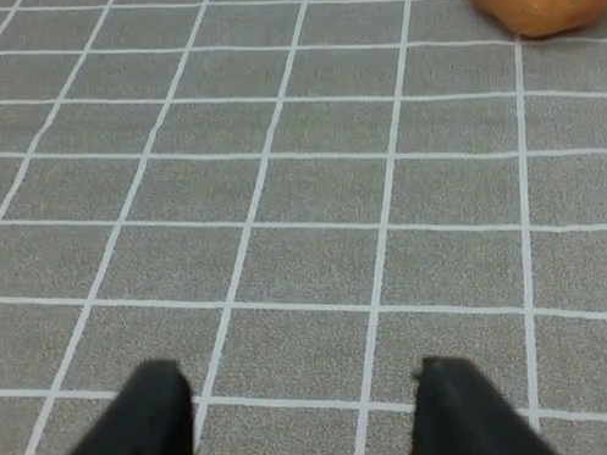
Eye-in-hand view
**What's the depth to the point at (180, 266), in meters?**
approx. 0.334 meters

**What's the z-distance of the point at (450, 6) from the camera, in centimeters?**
approx. 44.2 centimeters

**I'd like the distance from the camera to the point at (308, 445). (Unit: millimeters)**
approx. 279 millimeters

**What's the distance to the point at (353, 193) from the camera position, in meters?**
approx. 0.355 meters

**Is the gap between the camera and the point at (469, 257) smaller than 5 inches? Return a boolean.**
false

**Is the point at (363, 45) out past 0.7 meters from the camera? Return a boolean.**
false

